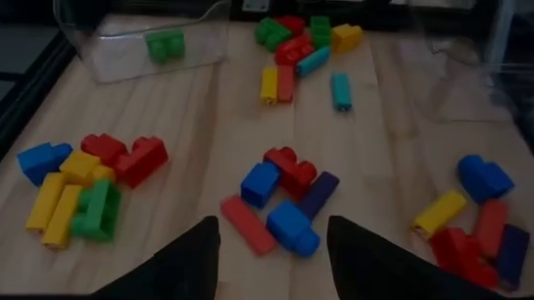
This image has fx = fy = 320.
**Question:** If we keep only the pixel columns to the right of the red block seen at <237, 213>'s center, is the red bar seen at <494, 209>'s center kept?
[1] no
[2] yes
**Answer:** 2

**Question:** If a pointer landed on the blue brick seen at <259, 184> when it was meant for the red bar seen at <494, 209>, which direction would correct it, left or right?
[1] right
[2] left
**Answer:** 1

